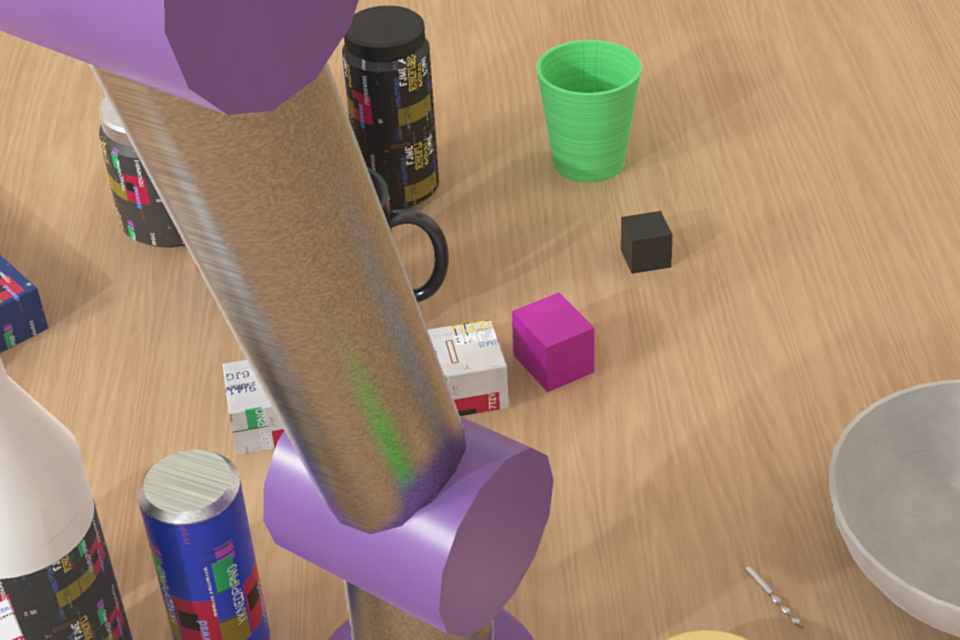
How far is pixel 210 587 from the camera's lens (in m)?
0.855

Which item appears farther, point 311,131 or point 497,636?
point 497,636

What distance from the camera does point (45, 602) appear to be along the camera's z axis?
78.9cm

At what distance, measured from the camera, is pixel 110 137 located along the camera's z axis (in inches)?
45.95

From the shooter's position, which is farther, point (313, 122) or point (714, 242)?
point (714, 242)

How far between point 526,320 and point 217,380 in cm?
21.3

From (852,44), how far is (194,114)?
988 mm

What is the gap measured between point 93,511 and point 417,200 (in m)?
0.492

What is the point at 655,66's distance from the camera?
1385 mm

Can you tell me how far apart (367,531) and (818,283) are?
1.726ft

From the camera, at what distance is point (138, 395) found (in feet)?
3.584

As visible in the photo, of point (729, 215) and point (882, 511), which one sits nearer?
point (882, 511)

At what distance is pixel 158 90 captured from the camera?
509 mm

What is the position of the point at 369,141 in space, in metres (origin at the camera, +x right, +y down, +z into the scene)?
(-0.081, -0.132, 1.201)

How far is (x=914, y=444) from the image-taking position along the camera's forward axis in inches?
38.60

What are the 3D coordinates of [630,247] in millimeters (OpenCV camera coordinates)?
(107, -52, 1159)

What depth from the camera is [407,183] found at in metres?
1.222
